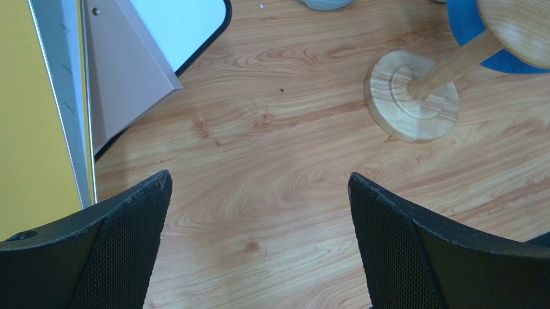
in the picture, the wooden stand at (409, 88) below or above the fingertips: above
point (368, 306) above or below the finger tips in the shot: below
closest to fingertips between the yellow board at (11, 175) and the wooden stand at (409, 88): the yellow board
